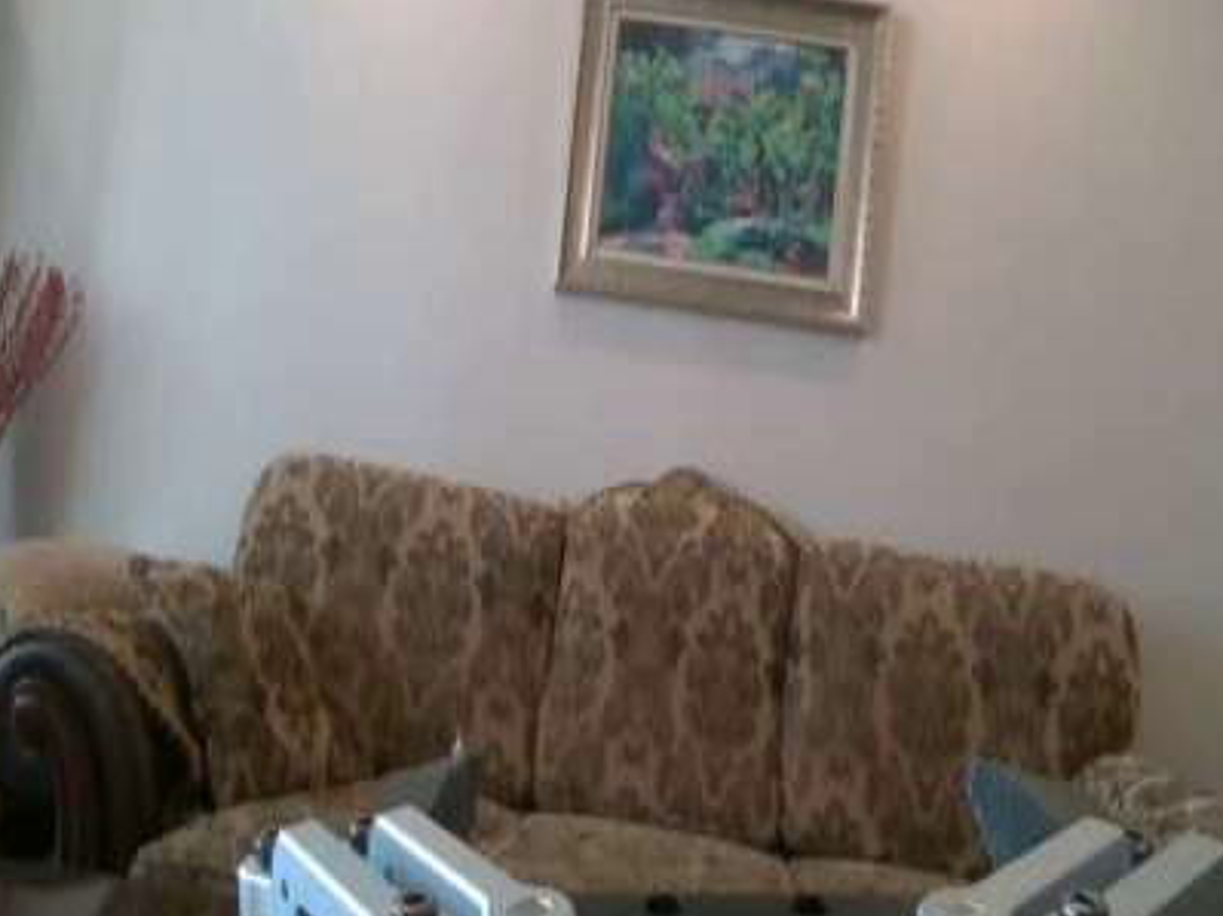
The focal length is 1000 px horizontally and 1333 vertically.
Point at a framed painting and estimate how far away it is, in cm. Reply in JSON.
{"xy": [721, 151], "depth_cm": 258.8}
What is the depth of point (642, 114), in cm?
260.4
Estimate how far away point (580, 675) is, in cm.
220.3
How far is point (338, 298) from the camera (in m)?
2.637
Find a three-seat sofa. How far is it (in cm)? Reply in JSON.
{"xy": [654, 666], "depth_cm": 219.5}
